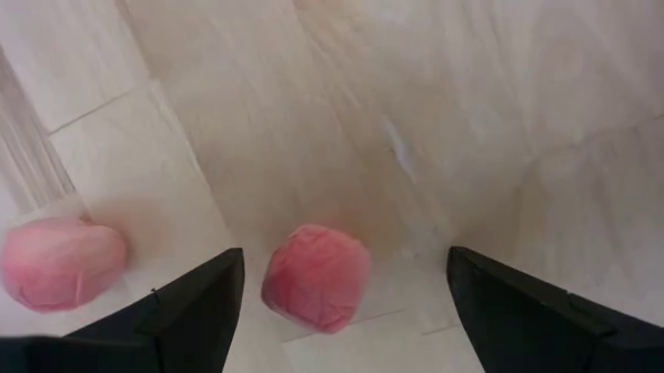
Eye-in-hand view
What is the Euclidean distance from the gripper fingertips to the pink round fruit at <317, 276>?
1.3 cm
